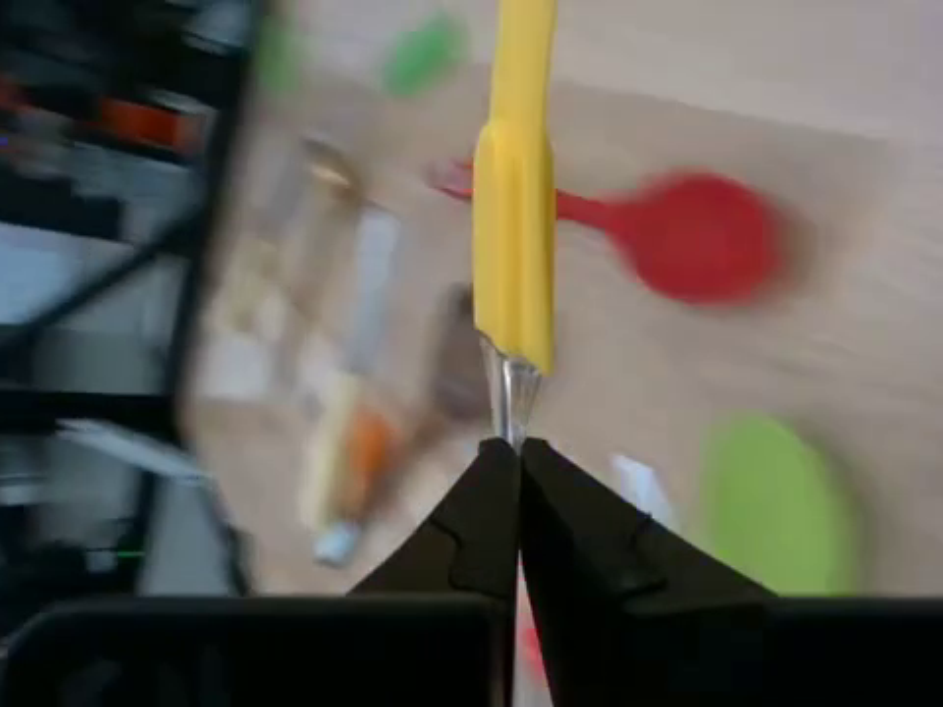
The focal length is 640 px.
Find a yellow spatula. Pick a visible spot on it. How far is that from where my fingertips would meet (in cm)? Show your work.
Where the fingertips would meet: at (511, 466), depth: about 10.9 cm
Yellow spatula: at (511, 187), depth: about 10.4 cm
Ahead = object depth - fingertip depth = 10.4 - 10.9 = -0.5 cm
Right of the fingertips: about 0.0 cm
Down from the fingertips: about -4.6 cm
Distance = sqrt(ahead^2 + right^2 + down^2) = sqrt((-0.5)^2 + 0.0^2 + (-4.6)^2) = 4.6 cm
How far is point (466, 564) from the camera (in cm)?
6.3
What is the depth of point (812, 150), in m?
0.199
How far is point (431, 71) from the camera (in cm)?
36.3
